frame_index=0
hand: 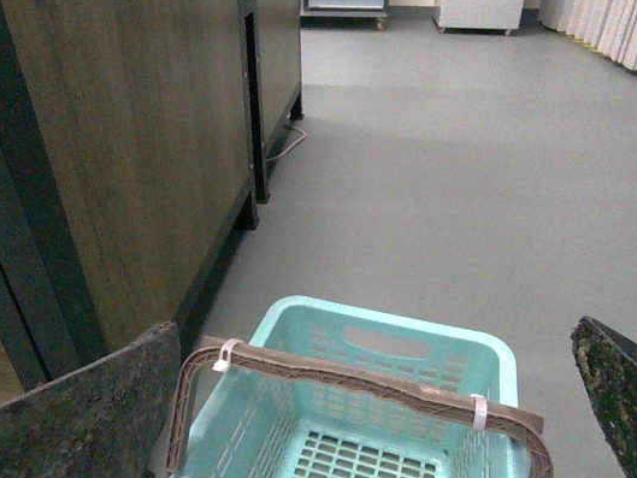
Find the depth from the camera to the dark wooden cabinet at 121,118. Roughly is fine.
19 inches
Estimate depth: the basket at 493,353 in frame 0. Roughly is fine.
21 inches
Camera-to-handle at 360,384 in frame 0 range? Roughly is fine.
14 inches
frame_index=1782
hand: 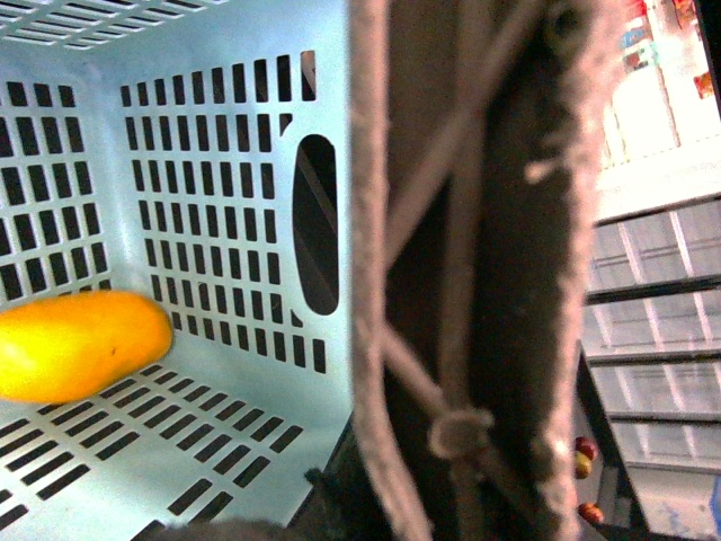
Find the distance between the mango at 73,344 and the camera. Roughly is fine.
10 inches
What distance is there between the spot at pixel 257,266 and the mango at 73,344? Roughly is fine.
5 inches
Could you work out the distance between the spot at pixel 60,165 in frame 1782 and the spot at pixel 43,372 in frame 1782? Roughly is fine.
5 inches
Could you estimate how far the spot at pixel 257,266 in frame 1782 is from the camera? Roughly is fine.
11 inches
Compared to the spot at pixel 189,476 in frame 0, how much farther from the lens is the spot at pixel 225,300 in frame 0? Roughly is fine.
19 inches
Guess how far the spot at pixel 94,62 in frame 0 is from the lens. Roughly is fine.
17 inches
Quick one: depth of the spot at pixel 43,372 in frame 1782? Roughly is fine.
10 inches
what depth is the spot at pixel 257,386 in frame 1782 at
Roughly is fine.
12 inches
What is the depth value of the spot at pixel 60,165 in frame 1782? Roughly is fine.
11 inches
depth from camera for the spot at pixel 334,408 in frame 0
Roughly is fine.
25 inches
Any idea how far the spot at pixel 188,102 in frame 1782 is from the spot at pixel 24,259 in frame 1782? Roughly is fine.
6 inches
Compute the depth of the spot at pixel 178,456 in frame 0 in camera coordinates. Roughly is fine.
15 inches
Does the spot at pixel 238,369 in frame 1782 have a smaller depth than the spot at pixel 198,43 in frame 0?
yes
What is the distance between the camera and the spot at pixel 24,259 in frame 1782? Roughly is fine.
11 inches
